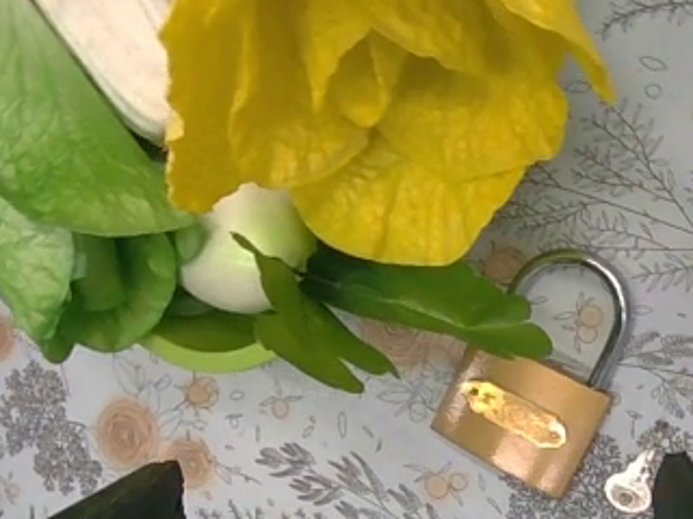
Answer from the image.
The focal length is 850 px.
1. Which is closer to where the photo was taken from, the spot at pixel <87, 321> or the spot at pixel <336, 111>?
That would be the spot at pixel <336, 111>.
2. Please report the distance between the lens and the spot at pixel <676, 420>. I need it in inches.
Somewhere near 13.4 inches.
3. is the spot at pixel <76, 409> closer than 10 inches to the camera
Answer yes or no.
No
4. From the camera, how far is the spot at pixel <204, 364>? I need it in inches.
The spot at pixel <204, 364> sits about 13.8 inches away.
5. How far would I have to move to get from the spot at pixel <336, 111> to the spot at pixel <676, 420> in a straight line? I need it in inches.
Estimated: 7.5 inches.
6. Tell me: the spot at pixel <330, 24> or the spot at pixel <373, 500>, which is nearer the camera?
The spot at pixel <330, 24> is closer to the camera.
